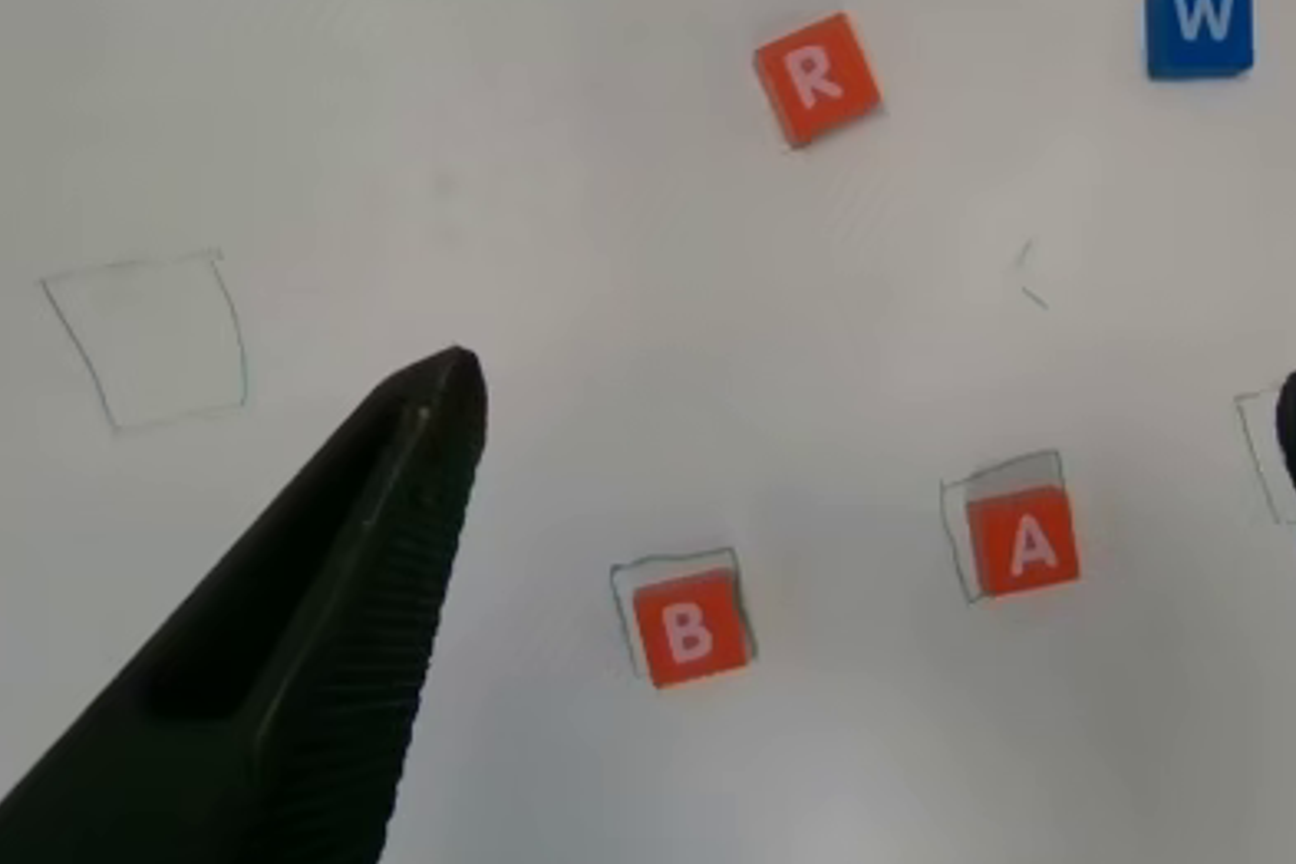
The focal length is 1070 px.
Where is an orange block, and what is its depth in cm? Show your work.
Location: (1020, 525)
Edge pixels: (972, 551), (1073, 530)
Span in pixels = √((1073 − 972)² + (551 − 530)²) = 103 px
Physical span ≈ 3.3 cm
Distance from the camera = focal length × physical span / span in pixels = 1070 × 3.3 / 103 = 34.3 cm
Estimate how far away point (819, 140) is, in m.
0.341
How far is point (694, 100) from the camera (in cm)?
33.6
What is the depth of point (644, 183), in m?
0.335
